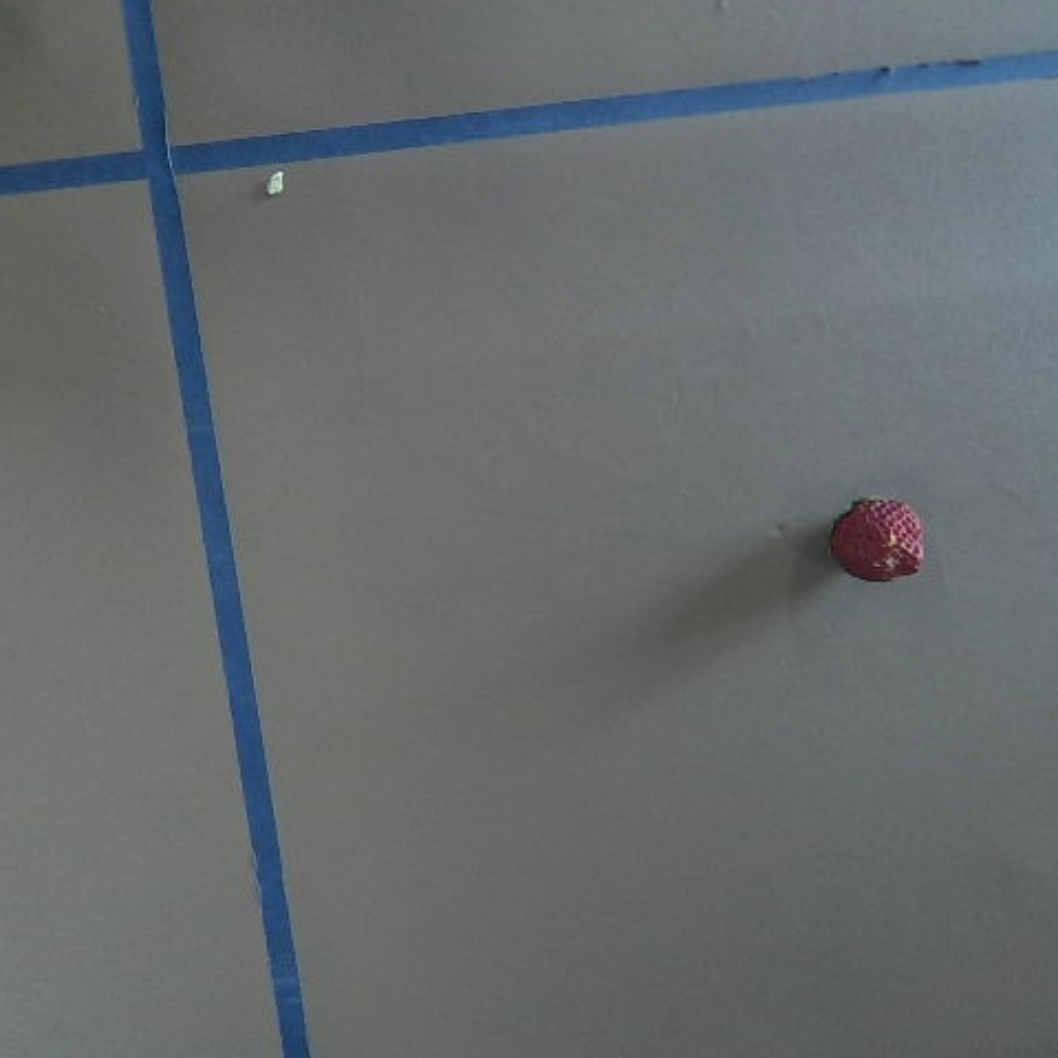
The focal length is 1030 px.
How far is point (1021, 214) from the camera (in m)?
0.382
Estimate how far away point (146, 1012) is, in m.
0.377
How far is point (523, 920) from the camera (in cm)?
38.7
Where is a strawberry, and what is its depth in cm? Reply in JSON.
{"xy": [880, 538], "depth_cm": 35.6}
